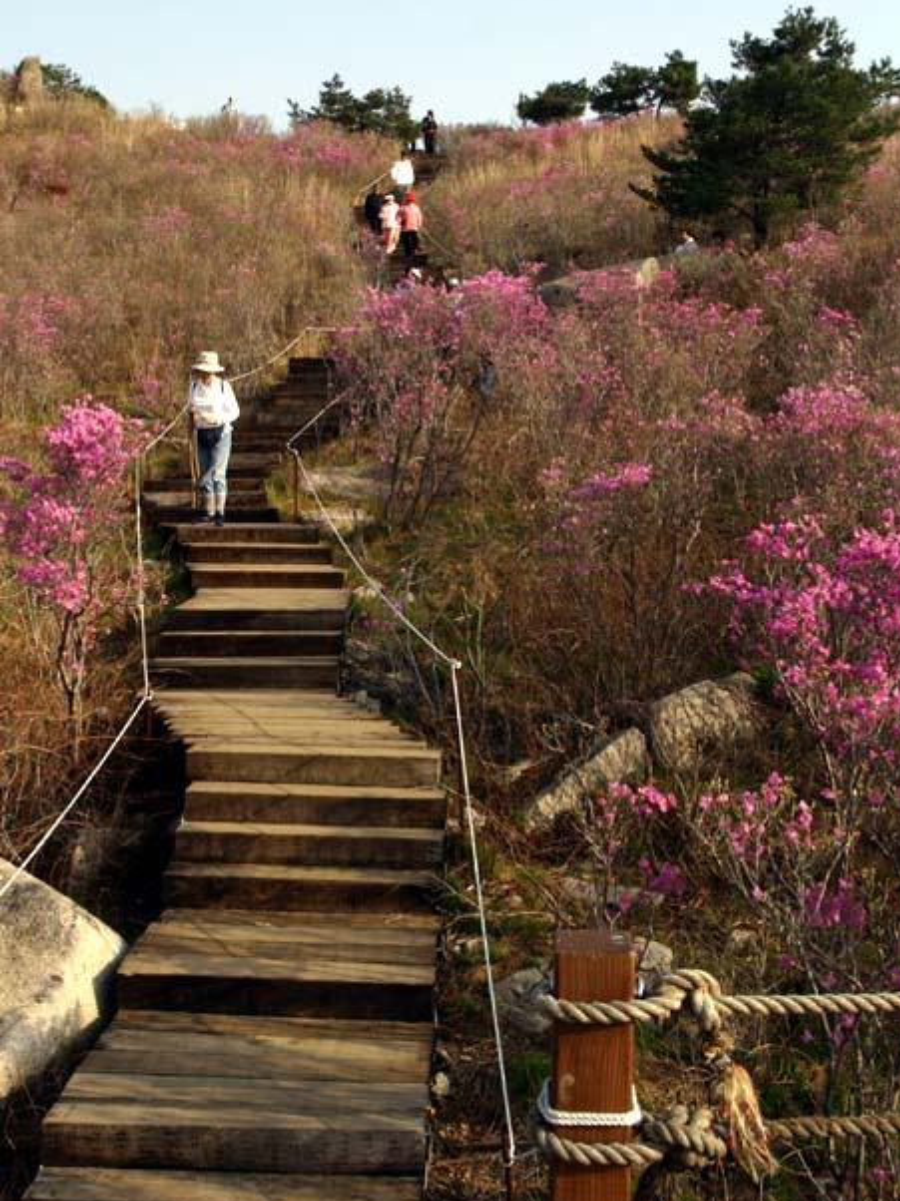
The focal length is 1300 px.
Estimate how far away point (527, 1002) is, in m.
5.641
